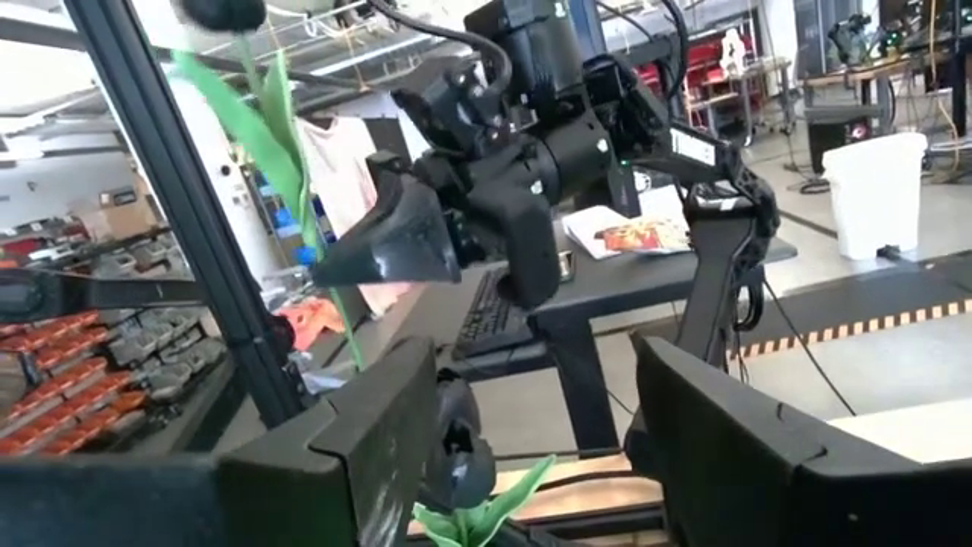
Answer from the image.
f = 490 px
Prompt: The tulip at [266, 113] sits on which side of the fingers, left or right?
[a] right
[b] left
Response: b

Prompt: Advance the TCP 0.07 meters along its approach direction: would it remain short of the tulip at [266, 113]?
[a] No
[b] Yes
Response: b

